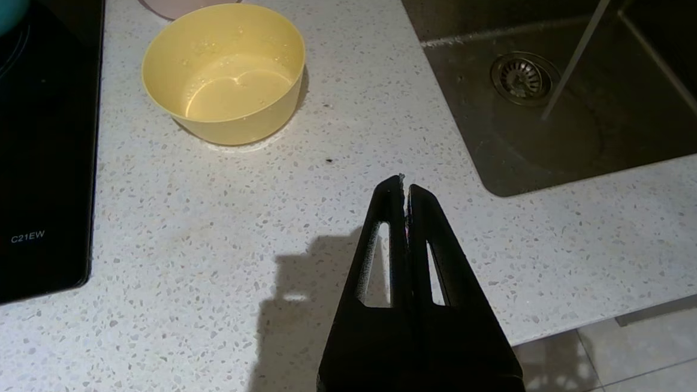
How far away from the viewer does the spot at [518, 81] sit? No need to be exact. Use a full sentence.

The camera sees the spot at [518, 81] at a depth of 663 mm.

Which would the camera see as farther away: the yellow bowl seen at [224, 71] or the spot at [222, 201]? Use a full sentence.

Measured from the camera, the farther of the yellow bowl seen at [224, 71] and the spot at [222, 201] is the yellow bowl seen at [224, 71].

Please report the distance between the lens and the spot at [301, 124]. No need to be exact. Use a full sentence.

Measured from the camera, the spot at [301, 124] is 336 mm away.

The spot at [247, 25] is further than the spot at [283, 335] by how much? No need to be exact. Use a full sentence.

How much farther the spot at [247, 25] is than the spot at [283, 335] from the camera: 103 mm.

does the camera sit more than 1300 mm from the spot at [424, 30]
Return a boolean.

False

